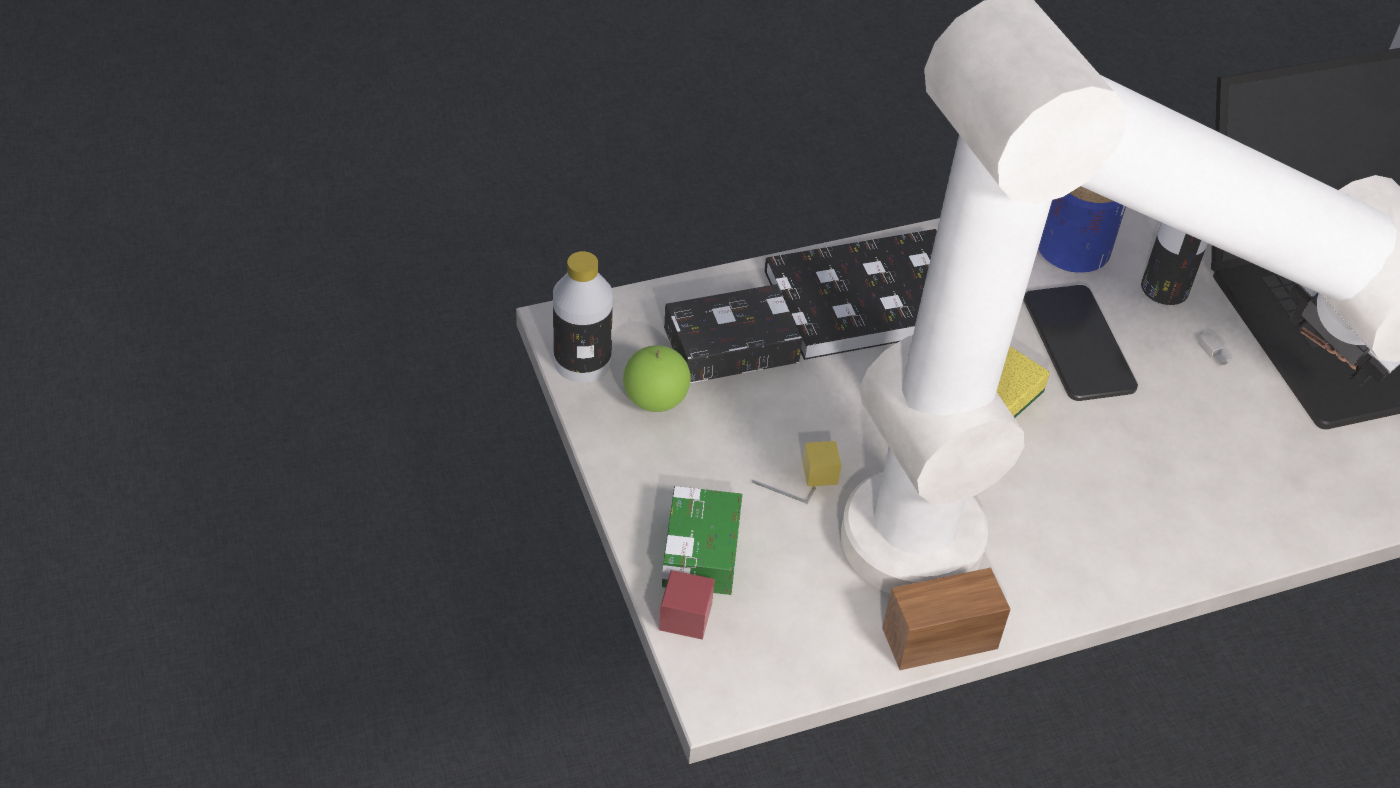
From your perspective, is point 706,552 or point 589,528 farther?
point 589,528

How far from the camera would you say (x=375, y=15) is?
11.858ft

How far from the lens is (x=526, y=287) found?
3.107m

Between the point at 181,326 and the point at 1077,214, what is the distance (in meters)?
1.722

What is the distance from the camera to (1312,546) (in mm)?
1701

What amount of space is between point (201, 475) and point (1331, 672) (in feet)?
5.867

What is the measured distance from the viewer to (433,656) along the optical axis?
101.68 inches

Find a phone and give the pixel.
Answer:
[1080, 343]

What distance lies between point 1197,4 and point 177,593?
2.483 metres

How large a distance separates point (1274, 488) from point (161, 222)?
2149 mm

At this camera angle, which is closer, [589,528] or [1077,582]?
[1077,582]

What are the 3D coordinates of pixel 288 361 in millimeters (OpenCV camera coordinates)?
(-700, -55, 2960)

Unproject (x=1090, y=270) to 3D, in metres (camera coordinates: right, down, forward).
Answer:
(0.434, -0.137, 1.936)

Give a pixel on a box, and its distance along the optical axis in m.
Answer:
(733, 332), 1.802 m

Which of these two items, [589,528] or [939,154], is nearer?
[589,528]

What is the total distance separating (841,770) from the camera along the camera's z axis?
8.169 ft

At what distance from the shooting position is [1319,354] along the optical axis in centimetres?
186.1

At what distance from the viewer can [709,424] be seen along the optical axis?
1.767 metres

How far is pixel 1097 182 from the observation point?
1.296 metres
